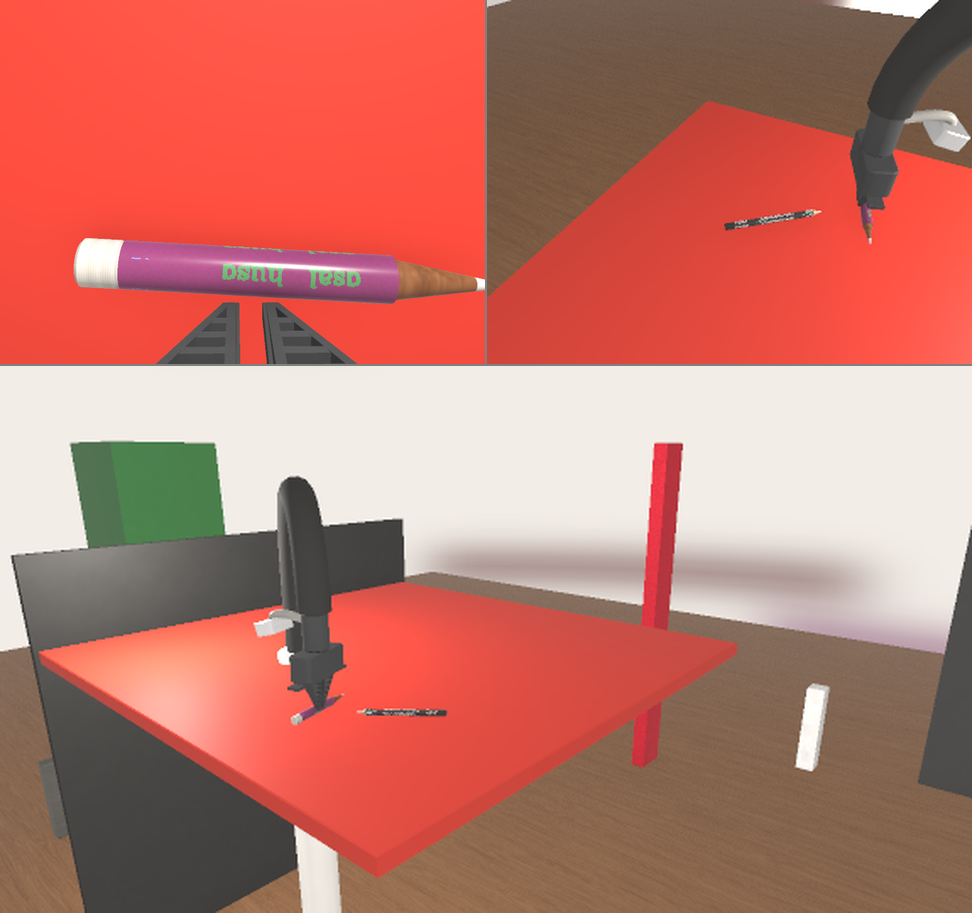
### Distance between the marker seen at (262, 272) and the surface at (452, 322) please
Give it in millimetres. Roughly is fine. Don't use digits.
Seventy-one millimetres.

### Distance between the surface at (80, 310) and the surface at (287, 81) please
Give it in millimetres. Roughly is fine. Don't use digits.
One hundred one millimetres.

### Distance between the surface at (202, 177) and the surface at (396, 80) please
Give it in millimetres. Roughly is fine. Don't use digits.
Sixty-four millimetres.

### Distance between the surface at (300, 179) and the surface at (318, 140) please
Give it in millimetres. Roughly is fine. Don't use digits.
Thirteen millimetres.

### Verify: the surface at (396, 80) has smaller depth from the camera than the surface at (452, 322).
Yes.

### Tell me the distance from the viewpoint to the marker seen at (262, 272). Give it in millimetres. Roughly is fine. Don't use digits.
One hundred thirty-two millimetres.

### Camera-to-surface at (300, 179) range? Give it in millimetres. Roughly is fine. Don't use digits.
One hundred thirty-nine millimetres.

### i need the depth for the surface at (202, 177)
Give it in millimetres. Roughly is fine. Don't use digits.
One hundred thirty-nine millimetres.

